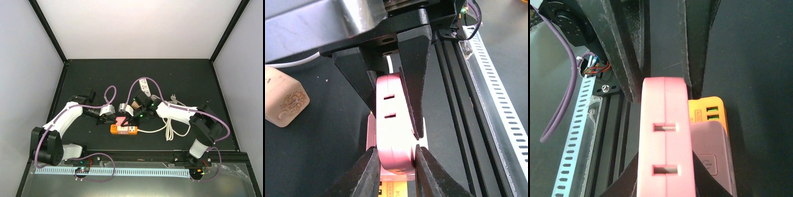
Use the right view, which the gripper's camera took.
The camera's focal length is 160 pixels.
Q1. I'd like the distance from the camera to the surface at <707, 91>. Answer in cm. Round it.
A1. approximately 22 cm

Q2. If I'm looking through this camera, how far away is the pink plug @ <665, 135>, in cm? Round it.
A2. approximately 5 cm

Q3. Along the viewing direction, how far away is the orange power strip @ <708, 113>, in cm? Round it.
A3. approximately 18 cm

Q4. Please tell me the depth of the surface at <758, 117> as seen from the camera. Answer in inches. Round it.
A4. approximately 7 in

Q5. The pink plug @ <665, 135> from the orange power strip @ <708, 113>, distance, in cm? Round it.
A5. approximately 14 cm

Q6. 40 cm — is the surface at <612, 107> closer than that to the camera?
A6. yes

